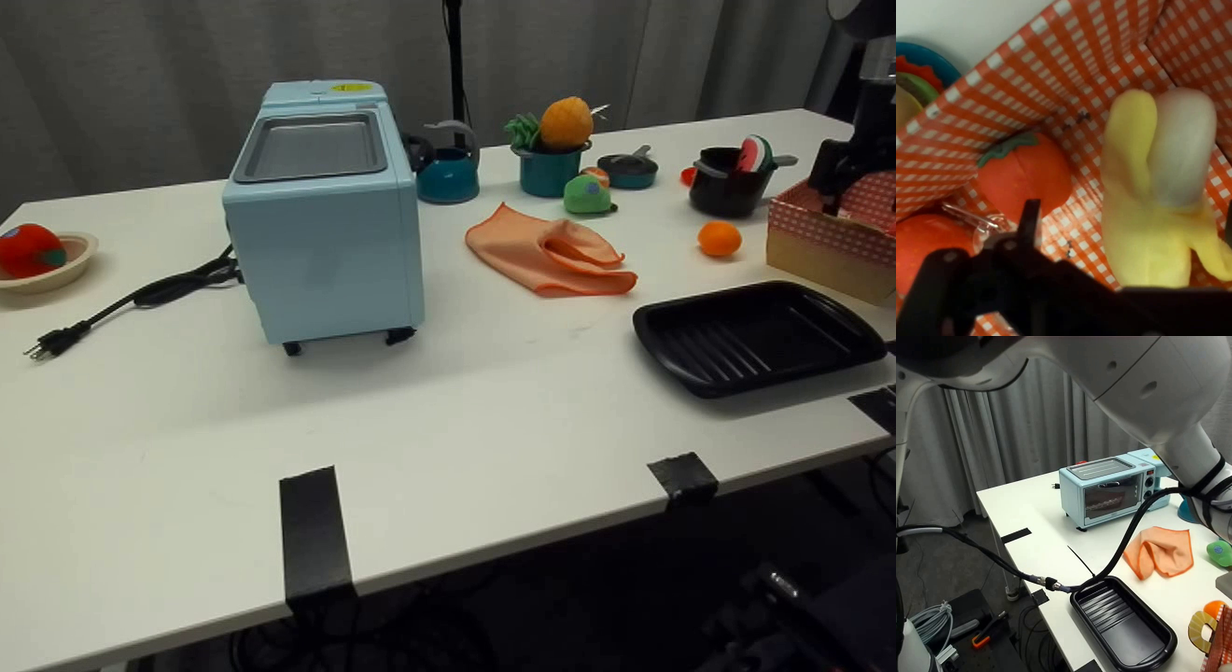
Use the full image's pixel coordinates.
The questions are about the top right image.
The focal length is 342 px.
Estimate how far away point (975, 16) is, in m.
0.220
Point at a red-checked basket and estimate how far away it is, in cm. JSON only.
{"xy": [965, 116], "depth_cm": 14.9}
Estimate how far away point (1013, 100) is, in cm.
16.3
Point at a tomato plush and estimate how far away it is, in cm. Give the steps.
Pixel: (1026, 173)
Endpoints: (986, 197), (1065, 157)
Span in pixels = √((1065 − 986)² + (197 − 157)²) = 89 px
Actual span ≈ 5.0 cm
Depth = focal length × actual span / span in pixels = 342 × 5.0 / 89 = 19.2 cm
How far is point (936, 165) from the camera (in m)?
0.177
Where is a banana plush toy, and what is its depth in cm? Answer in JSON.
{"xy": [1137, 234], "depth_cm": 17.1}
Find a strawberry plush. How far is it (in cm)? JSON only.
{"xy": [921, 247], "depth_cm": 20.0}
